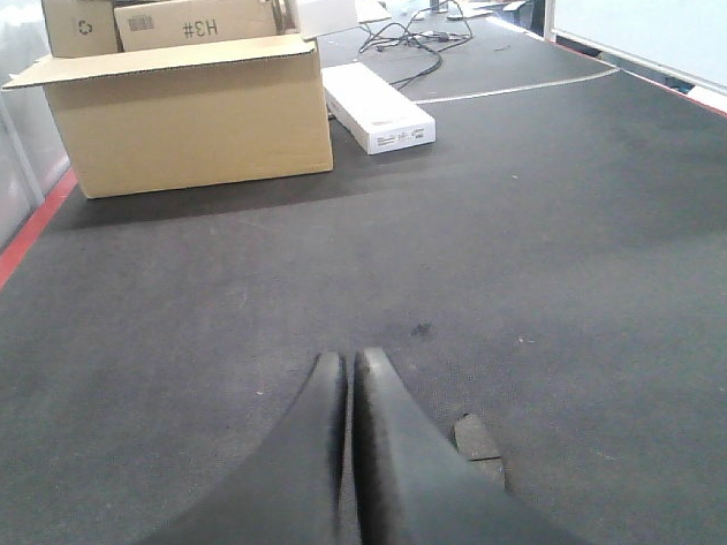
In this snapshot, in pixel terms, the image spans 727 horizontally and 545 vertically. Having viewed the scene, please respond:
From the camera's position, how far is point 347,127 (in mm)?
1221

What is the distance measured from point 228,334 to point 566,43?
1543 millimetres

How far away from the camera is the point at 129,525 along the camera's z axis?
463mm

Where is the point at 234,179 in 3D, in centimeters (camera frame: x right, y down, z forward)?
(-23.4, -16.9, 102.5)

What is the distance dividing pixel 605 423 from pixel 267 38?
28.65 inches

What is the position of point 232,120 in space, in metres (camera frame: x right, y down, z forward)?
(-0.225, -0.260, 0.966)

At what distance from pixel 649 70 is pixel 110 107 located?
1224mm

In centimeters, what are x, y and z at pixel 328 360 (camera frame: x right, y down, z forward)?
(-0.7, 1.7, 11.5)

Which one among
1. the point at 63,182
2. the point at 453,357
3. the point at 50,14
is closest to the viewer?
the point at 453,357

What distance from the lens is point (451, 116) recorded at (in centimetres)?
124.4

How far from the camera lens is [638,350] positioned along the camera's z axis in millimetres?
582

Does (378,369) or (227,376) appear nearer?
(378,369)

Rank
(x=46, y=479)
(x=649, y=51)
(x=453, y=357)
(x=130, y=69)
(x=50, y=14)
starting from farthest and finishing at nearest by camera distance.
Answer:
(x=649, y=51) → (x=50, y=14) → (x=130, y=69) → (x=453, y=357) → (x=46, y=479)

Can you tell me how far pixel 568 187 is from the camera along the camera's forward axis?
0.906 meters

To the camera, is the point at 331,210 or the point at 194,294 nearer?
the point at 194,294

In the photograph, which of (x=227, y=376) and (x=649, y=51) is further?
(x=649, y=51)

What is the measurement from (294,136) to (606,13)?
3.308 ft

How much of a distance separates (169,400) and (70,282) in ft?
1.044

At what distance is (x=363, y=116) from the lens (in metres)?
1.148

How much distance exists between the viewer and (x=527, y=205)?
86.3 cm

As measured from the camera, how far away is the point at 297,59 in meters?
0.925

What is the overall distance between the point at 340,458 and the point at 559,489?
430 millimetres

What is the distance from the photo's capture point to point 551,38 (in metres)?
1.801
